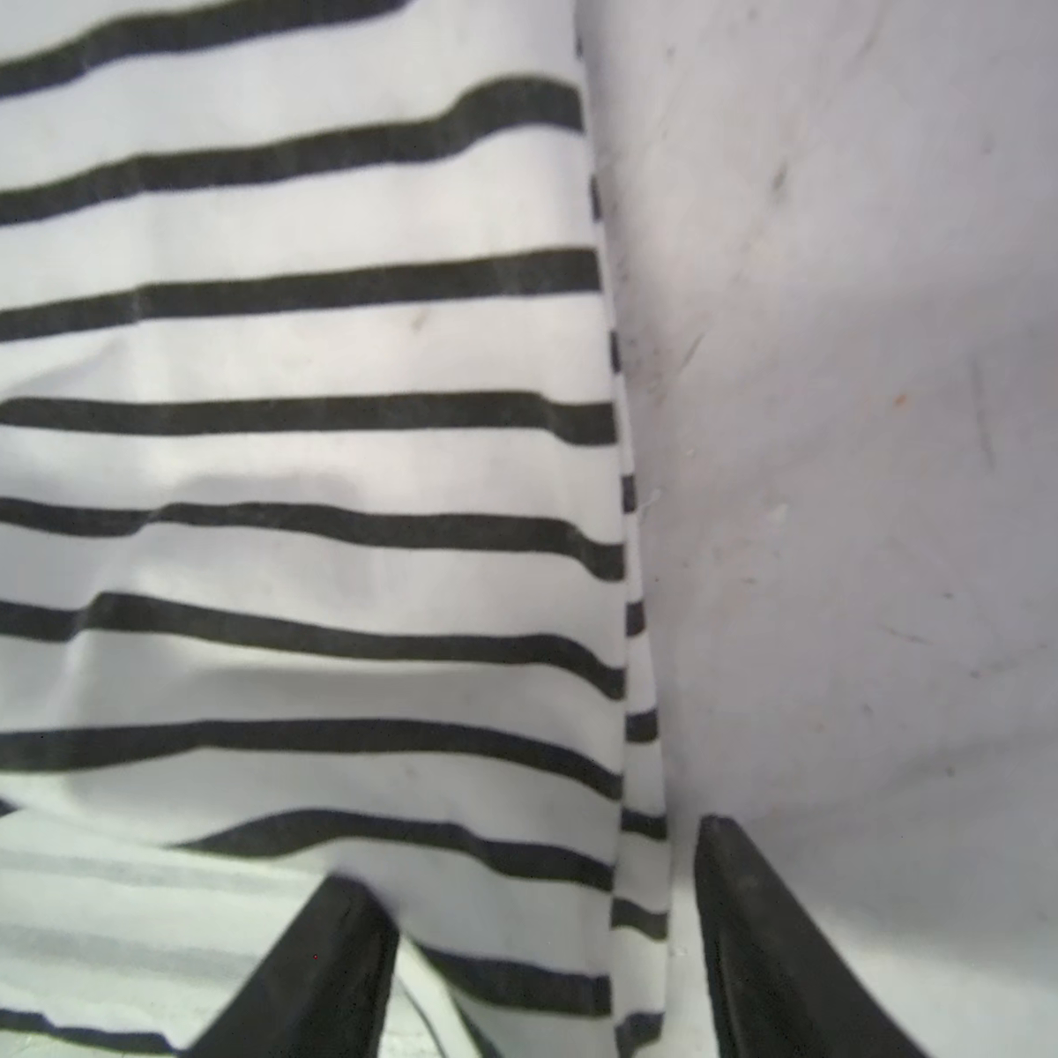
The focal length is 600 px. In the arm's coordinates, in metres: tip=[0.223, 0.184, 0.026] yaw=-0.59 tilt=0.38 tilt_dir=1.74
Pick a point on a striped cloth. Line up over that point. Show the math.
Striped cloth: at (109, 413)
Going straight down, the gripper lands at: (556, 802)
Gap right in the picture: about -0.069 m
Gap up in the picture: about 0.064 m
Picture right, in the arm's axes = (cos(yaw), sin(yaw)) = (cos(-0.59), sin(-0.59)) = (0.831, -0.556)
Picture up, in the arm's axes = (-sin(yaw), cos(yaw)) = (0.556, 0.831)
Move = gap right * picture right + gap up * picture up = -0.069 * (0.831, -0.556) + 0.064 * (0.556, 0.831) = (-0.022, 0.092) m
Goal = tip + move = (0.223, 0.184) + (-0.022, 0.092) = (0.201, 0.276) m
Distance to move = sqrt((-0.022)^2 + 0.092^2) = 0.095 m
Lined up before the move (within 0.02 m)? 0.095 >= 0.02, so no
